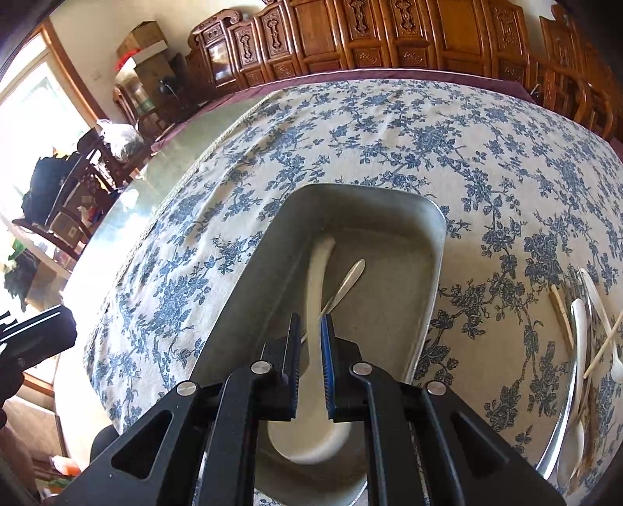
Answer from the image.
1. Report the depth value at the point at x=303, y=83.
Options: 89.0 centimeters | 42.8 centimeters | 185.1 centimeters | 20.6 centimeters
89.0 centimeters
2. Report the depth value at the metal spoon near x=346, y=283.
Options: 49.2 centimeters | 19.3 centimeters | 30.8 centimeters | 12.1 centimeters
19.3 centimeters
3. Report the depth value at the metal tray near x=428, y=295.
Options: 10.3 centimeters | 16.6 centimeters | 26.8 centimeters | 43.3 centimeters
16.6 centimeters
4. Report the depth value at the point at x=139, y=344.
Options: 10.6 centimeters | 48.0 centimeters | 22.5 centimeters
22.5 centimeters
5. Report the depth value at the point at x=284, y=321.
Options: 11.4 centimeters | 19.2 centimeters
19.2 centimeters
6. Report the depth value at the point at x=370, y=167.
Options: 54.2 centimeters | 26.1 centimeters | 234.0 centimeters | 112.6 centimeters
26.1 centimeters
